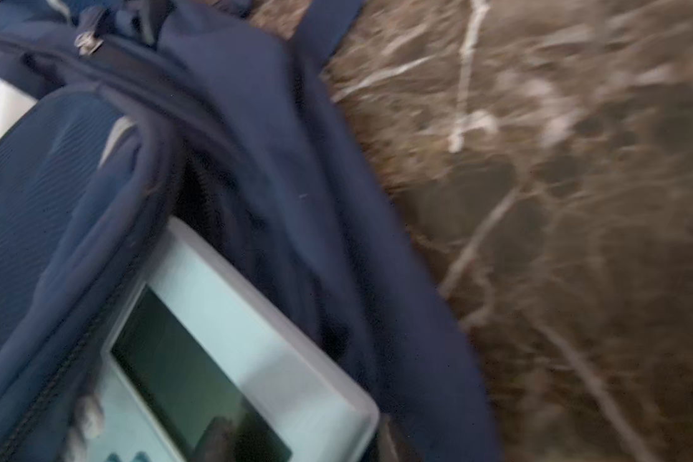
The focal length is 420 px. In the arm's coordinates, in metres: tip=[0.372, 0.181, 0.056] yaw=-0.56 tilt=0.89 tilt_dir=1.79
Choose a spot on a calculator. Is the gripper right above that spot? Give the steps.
Calculator: at (225, 378)
Spot straight below the gripper: (303, 408)
Gap right in the image ≈ -0.017 m
Gap up in the image ≈ 0.005 m
Image right, in the arm's axes = (cos(yaw), sin(yaw)) = (cos(-0.56), sin(-0.56)) = (0.847, -0.531)
Image up, in the arm's axes = (-sin(yaw), cos(yaw)) = (0.531, 0.847)
Move = gap right * image right + gap up * image up = -0.017 * (0.847, -0.531) + 0.005 * (0.531, 0.847) = (-0.012, 0.013) m
Goal = tip + move = (0.372, 0.181) + (-0.012, 0.013) = (0.360, 0.194) m
Distance to move = sqrt((-0.012)^2 + 0.013^2) = 0.018 m
Lined up (within 0.02 m)? 0.018 < 0.02, so yes
